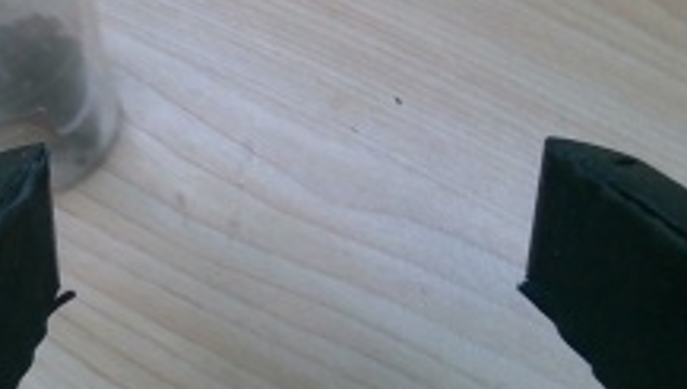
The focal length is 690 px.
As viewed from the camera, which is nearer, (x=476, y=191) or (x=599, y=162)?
(x=599, y=162)

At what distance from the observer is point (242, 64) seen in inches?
7.93

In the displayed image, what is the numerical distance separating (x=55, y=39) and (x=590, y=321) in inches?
4.42

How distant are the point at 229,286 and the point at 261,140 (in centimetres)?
4.2

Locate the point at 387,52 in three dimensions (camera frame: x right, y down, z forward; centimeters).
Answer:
(1.3, -4.3, 20.7)

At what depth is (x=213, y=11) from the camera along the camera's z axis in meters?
0.21

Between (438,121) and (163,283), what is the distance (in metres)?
0.09

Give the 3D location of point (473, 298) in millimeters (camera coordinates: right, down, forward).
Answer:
(31, 25, 179)

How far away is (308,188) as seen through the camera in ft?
0.61

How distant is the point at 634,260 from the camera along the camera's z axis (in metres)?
0.08

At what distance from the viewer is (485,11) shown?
216mm

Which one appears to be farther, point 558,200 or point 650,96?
point 650,96

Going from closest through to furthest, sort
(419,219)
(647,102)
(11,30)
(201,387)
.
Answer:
(11,30), (201,387), (419,219), (647,102)

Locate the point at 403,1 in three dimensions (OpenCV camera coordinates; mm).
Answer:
(18, -60, 215)

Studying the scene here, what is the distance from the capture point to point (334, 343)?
0.562ft

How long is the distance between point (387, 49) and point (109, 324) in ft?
0.36

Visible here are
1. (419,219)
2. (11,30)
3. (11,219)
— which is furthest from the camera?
(419,219)

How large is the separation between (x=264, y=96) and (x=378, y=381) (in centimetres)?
8.3

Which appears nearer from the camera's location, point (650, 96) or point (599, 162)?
point (599, 162)

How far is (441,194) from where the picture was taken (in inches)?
7.46

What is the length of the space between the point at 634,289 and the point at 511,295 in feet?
0.32

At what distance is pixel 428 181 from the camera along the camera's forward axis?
0.19 meters

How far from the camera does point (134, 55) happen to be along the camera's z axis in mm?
200
